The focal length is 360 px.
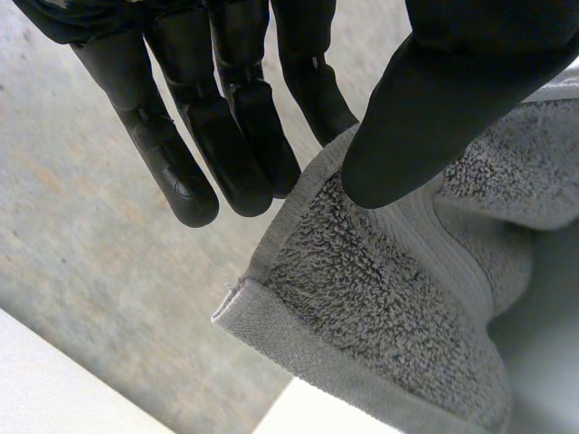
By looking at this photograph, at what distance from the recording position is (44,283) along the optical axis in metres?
0.624

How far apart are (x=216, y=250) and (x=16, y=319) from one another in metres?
0.363

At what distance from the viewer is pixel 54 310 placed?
62.6cm

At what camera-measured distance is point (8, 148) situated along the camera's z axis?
2.029 feet

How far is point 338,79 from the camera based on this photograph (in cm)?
71.4

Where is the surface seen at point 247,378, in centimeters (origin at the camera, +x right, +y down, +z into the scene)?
(-8.2, 30.2, 67.4)

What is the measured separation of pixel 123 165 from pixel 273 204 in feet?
0.937

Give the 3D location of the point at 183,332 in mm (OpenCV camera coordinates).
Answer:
(-199, 209, 658)

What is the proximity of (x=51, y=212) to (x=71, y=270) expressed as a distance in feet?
0.363

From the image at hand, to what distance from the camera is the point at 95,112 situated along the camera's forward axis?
642mm

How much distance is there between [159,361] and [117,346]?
0.263ft

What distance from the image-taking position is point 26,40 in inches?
24.66

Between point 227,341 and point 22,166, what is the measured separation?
48.3 cm

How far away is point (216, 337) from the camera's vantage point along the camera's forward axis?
0.667 metres

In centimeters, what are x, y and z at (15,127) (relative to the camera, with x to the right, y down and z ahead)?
(-48.4, -16.3, 62.1)

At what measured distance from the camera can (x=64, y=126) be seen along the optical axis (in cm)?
63.4

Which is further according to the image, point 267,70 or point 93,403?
point 267,70

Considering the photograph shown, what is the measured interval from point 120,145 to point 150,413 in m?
0.497

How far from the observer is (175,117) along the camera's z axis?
2.184 ft

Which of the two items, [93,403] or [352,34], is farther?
[352,34]
